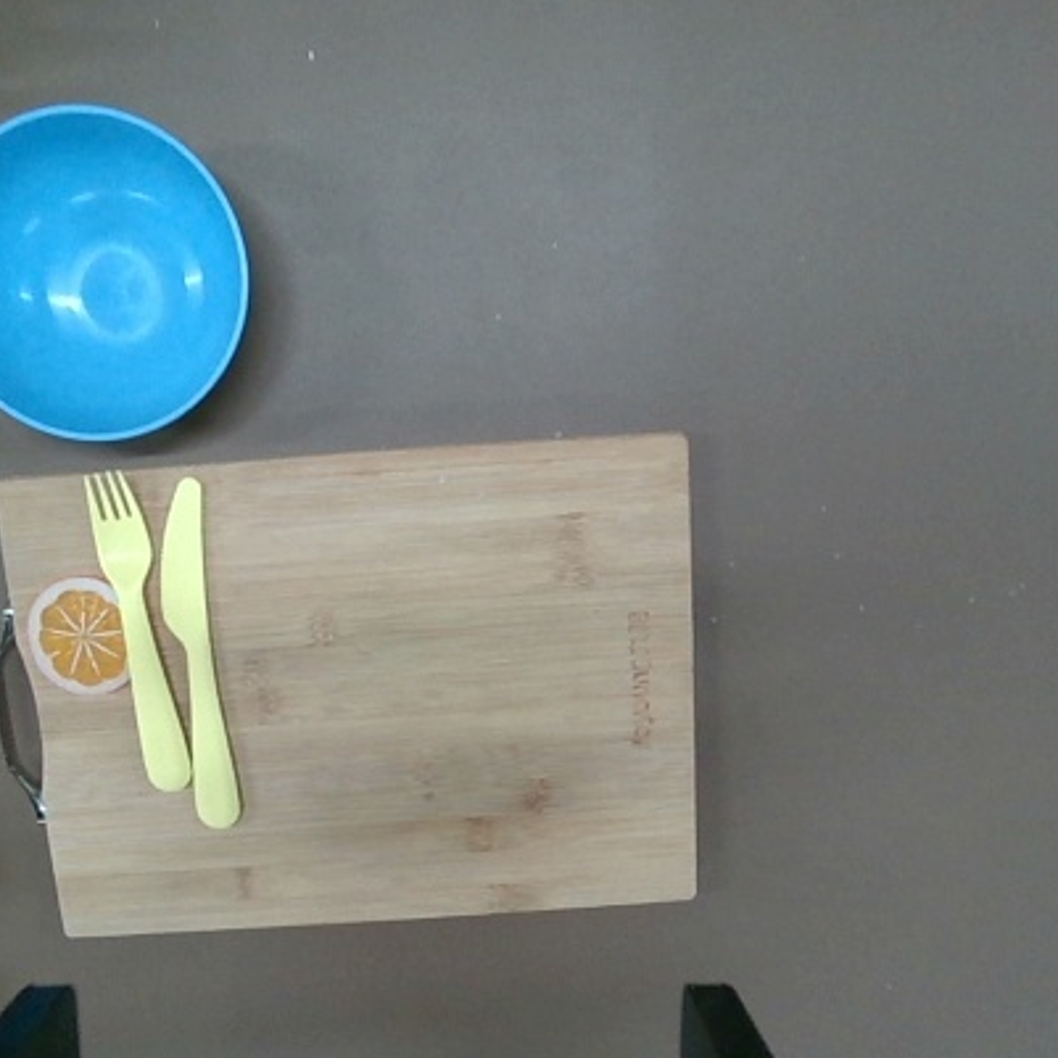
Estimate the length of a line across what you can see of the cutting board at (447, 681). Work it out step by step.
Real span ≈ 31.9 cm
Endpoints: (38, 705), (689, 667)
Span in the image = sqrt((689 - 38)^2 + (705 - 667)^2) = 652 px
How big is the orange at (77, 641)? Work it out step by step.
Real span ≈ 5.6 cm
Endpoints: (77, 579), (77, 692)
Span in the image = 692 - 579 = 113 px
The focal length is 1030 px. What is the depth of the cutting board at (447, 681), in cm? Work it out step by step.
Distance = focal length * real span / span in the image = 1030 * 31.9 / 652 = 50.4 cm
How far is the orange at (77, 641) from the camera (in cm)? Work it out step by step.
Distance = focal length * real span / span in the image = 1030 * 5.6 / 113 = 51.0 cm
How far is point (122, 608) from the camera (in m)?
0.483
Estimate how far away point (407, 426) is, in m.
0.489
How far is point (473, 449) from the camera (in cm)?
47.9
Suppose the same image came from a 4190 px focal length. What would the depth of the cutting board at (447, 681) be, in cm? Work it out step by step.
Distance = focal length * real span / span in the image = 4190 * 31.9 / 652 = 205.0 cm
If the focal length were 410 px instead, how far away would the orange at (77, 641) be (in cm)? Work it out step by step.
Distance = focal length * real span / span in the image = 410 * 5.6 / 113 = 20.3 cm
